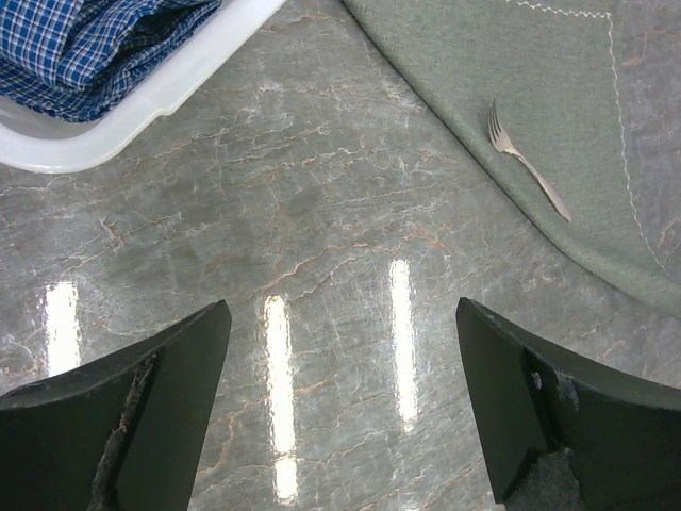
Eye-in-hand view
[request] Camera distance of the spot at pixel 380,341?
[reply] Roughly 37.6 centimeters.
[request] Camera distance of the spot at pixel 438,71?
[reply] Roughly 41.3 centimeters.
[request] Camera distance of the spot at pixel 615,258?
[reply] Roughly 55.6 centimeters.
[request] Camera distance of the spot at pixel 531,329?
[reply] Roughly 47.3 centimeters.
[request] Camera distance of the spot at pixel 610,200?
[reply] Roughly 54.8 centimeters.
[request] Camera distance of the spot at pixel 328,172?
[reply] Roughly 35.4 centimeters.
